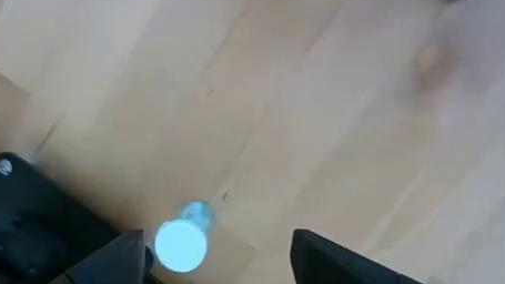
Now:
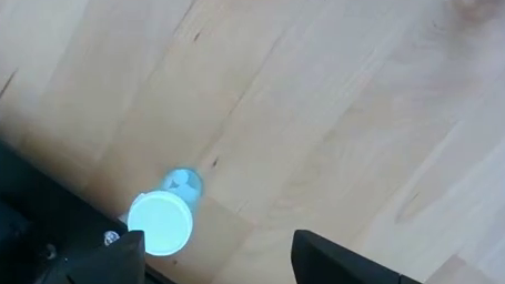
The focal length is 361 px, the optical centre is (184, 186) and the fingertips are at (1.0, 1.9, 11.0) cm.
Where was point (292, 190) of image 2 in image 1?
[289, 218]
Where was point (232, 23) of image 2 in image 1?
[238, 81]
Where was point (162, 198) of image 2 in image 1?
[182, 225]
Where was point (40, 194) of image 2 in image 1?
[78, 222]
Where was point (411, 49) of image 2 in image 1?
[383, 105]
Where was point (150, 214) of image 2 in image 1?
[172, 238]
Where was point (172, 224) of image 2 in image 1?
[190, 247]
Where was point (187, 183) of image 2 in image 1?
[200, 213]
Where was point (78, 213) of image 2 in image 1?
[107, 237]
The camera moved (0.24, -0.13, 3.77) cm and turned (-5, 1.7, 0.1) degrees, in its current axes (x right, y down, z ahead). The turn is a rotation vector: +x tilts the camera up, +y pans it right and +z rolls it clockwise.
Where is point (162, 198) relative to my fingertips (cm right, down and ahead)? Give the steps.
Match in image 1: (182, 225)
Lens distortion: small
Corrected for the turn = (182, 225) rotated by (5, -1.7, -0.1) degrees = (171, 193)
Parallax in x = 171 - 162 = 9 px, too small to triangulate
Depth by eye: about 14.7 cm
Right of the camera = (x - centre x) * depth / focal length = (162 - 184) * 14.7 / 361 = -0.9 cm
Down from the camera = (y - centre y) * depth / focal length = (198 - 186) * 14.7 / 361 = 0.5 cm
Offset = (right, down, depth) - fingertips = (-0.9, 0.5, 14.7) - (1.0, 1.9, 11.0) = (-1.9, -1.4, 3.7) cm
Between the fingers? no
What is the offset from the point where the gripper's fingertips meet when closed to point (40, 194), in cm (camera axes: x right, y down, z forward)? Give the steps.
Match in image 1: (78, 222)
Lens distortion: small
Corrected for the turn = (78, 222) rotated by (5, -1.7, -0.1) degrees = (67, 191)
Parallax in x = 67 - 40 = 27 px
Pixels from centre = 67 - 184 = -117 px
Depth = (focal length * move right - pixels from centre * move ahead) / parallax = (361 * 0.24 - (-117) * 3.77) / 27 = (86.64 - (-441.09)) / 27 = 527.73 / 27 = 19.5 cm
Right of the camera = (x - centre x) * depth / focal length = (40 - 184) * 19.5 / 361 = -7.8 cm
Down from the camera = (y - centre y) * depth / focal length = (194 - 186) * 19.5 / 361 = 0.4 cm
Offset = (right, down, depth) - fingertips = (-7.8, 0.4, 19.5) - (1.0, 1.9, 11.0) = (-8.8, -1.5, 8.5) cm
Between the fingers? no
